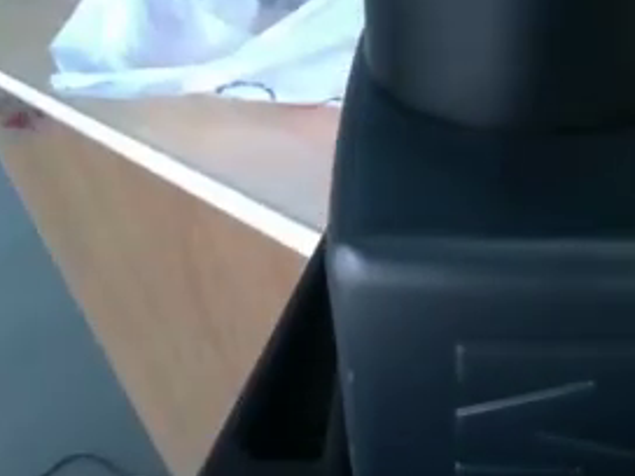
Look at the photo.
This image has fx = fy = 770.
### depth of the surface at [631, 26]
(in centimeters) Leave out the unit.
6

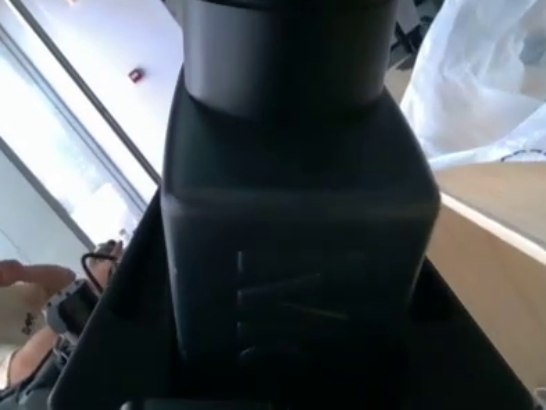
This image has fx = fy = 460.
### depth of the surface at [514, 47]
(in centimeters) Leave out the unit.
50

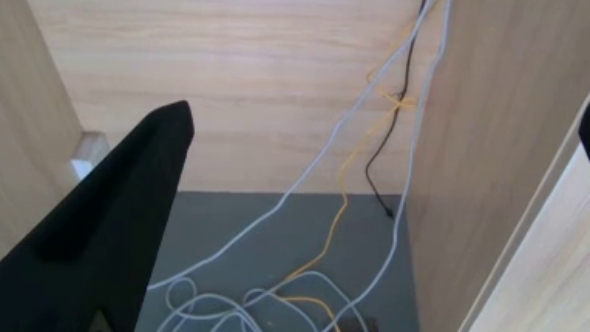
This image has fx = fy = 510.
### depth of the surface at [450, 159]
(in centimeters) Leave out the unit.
82

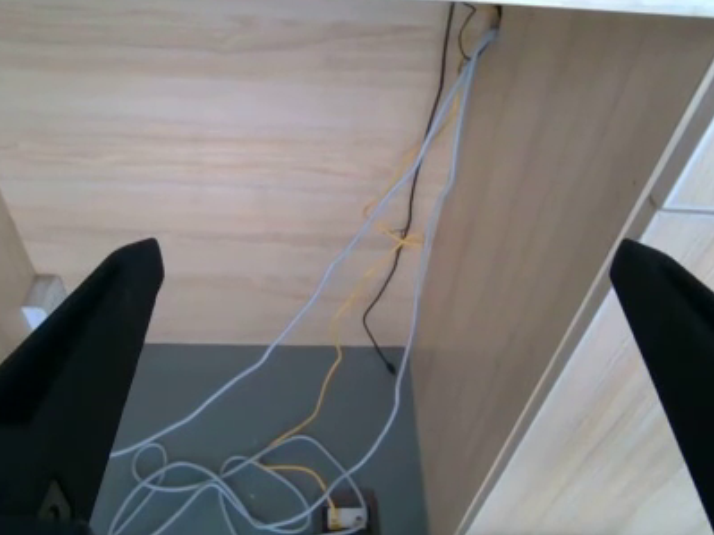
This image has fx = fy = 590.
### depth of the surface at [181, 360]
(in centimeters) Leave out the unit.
119

